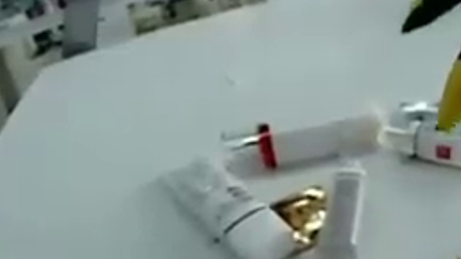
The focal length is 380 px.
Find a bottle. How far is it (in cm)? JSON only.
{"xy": [237, 220], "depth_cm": 27.3}
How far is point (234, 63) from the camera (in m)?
0.691
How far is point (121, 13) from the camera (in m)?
2.249
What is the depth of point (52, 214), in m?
0.375
